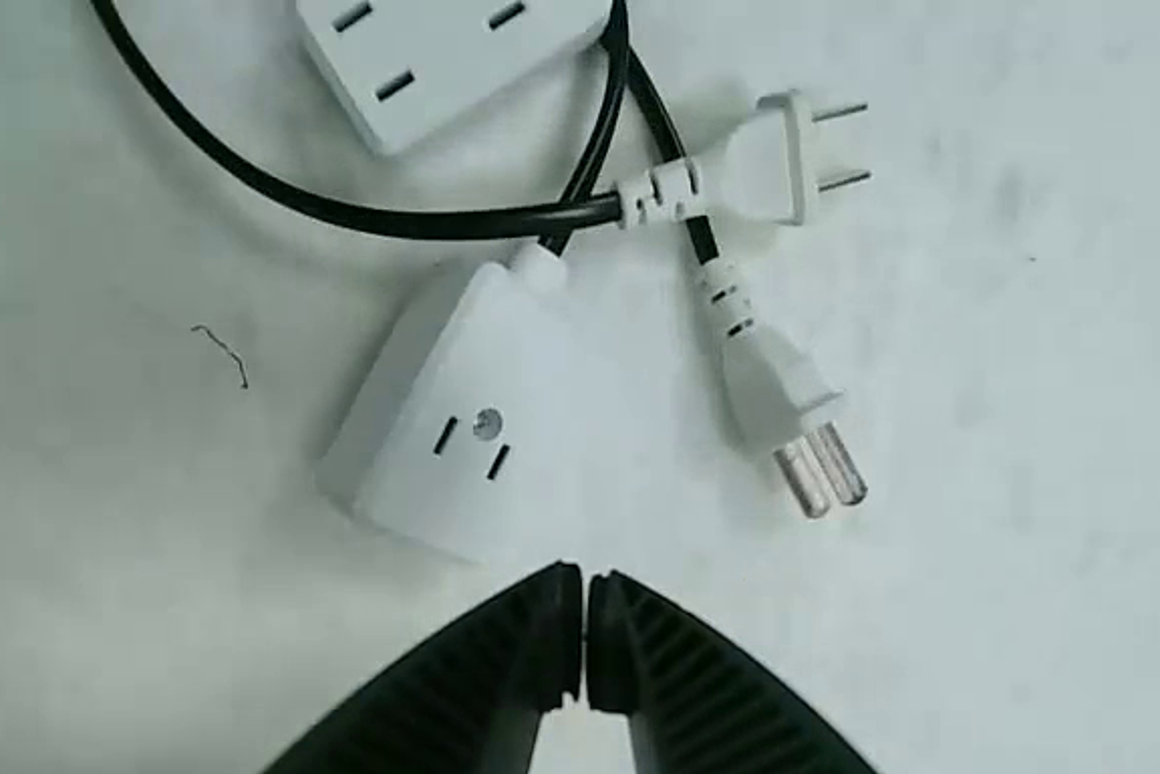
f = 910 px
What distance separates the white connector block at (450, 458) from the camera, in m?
About 0.15 meters from the camera.

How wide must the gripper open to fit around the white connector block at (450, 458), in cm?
Roughly 4 centimeters.

